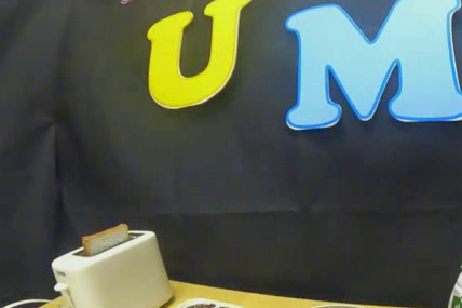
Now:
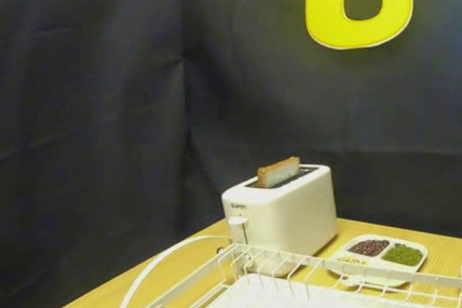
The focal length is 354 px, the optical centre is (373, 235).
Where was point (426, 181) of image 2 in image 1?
[255, 238]
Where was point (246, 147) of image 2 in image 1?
[101, 213]
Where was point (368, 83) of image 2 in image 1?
[196, 141]
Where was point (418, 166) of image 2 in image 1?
[245, 224]
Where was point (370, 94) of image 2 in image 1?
[198, 152]
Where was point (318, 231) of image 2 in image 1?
[146, 297]
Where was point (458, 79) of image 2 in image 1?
[279, 129]
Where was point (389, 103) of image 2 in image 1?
[214, 160]
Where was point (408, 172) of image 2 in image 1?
[237, 231]
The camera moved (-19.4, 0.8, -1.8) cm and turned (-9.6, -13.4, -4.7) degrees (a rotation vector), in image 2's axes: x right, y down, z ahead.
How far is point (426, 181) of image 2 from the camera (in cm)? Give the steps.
In image 1: (255, 238)
Lens distortion: too large to triangulate
Depth by eye ≈ 78.5 cm
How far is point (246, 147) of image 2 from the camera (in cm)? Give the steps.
In image 1: (101, 213)
Lens distortion: too large to triangulate
Depth by eye ≈ 94.1 cm
